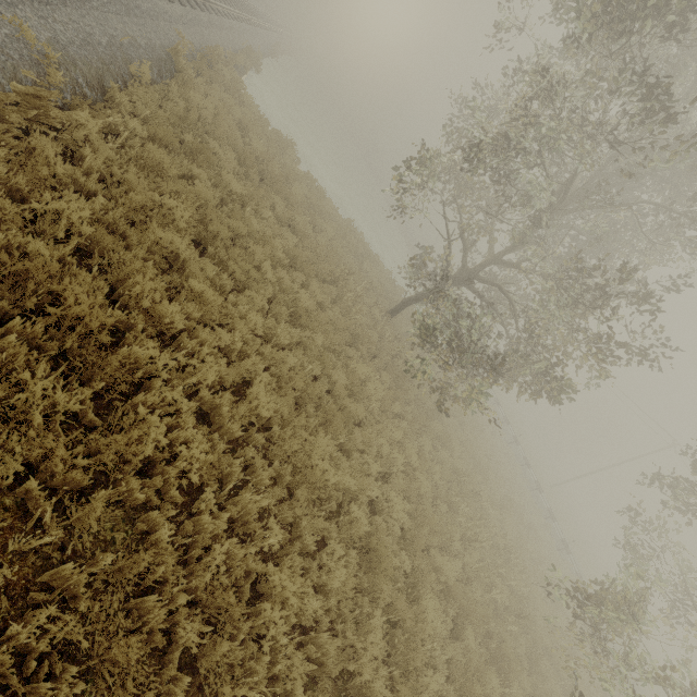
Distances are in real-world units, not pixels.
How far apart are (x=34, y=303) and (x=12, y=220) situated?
1032 mm

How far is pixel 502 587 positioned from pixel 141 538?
997cm

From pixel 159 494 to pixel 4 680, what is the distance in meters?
1.71

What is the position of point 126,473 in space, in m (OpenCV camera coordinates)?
(-2.29, 1.29, 3.60)

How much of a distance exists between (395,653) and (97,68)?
11.7m

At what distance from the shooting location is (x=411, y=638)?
5527 millimetres

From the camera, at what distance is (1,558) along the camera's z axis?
277 cm

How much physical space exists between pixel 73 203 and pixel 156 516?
150 inches

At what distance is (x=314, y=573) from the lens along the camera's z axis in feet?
16.4

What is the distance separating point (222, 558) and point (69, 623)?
4.28 ft

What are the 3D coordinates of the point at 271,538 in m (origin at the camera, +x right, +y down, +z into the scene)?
(-1.00, 2.48, 4.55)

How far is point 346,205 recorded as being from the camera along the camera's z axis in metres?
26.1

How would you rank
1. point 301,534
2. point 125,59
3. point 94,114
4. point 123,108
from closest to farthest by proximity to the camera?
point 301,534 < point 94,114 < point 123,108 < point 125,59

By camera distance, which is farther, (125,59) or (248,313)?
(125,59)

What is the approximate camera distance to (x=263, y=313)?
773cm

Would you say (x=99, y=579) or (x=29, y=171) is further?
(x=29, y=171)

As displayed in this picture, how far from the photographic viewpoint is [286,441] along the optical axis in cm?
591

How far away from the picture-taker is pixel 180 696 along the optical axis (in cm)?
303

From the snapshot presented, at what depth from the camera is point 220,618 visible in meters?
3.61

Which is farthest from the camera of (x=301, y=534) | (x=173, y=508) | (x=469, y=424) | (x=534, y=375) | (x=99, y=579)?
(x=469, y=424)

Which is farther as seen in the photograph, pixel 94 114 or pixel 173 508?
pixel 94 114

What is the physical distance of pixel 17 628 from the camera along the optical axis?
2.52 meters

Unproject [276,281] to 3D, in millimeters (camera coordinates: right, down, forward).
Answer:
(-1815, -1679, 8734)
